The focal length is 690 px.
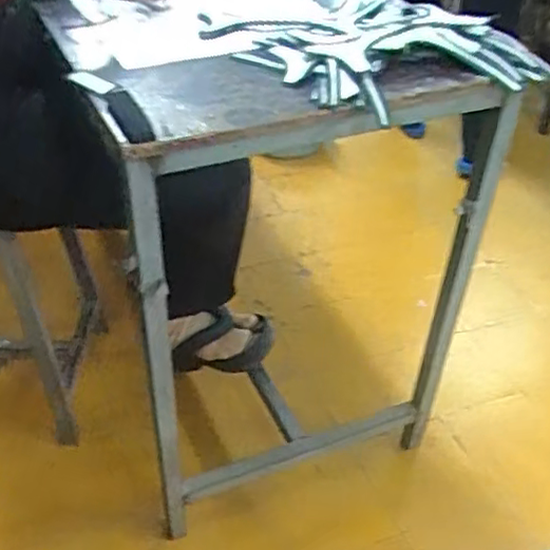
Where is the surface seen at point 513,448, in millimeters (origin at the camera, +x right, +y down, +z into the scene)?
(431, 313, 1228)

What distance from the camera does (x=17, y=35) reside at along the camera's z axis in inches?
34.82

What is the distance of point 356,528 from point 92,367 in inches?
24.99

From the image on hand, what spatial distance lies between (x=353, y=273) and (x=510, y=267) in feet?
1.152

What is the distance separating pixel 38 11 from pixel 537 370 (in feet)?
3.546

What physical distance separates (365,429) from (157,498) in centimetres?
36.6

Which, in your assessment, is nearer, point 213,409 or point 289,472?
point 289,472

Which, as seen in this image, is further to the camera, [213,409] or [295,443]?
[213,409]

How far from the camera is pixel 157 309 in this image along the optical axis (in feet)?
2.577

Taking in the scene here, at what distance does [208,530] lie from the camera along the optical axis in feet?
3.555

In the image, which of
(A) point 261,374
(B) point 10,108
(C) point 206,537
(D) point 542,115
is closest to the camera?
(B) point 10,108

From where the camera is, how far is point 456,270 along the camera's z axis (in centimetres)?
98.4

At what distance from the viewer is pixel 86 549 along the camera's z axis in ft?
3.594

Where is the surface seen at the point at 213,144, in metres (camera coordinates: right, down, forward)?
(-0.059, -0.126, 0.669)

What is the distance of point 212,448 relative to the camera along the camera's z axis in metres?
1.327

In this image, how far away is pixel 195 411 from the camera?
1306 millimetres

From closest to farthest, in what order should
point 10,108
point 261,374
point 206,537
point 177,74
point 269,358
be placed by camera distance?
point 177,74 → point 10,108 → point 206,537 → point 261,374 → point 269,358

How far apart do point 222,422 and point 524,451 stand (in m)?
0.554

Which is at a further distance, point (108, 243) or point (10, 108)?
point (108, 243)

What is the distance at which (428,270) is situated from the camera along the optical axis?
1560 mm

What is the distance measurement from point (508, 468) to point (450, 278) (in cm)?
41.2

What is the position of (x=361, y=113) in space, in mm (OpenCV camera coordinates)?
(89, -166, 712)

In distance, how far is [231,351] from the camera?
1.184 meters
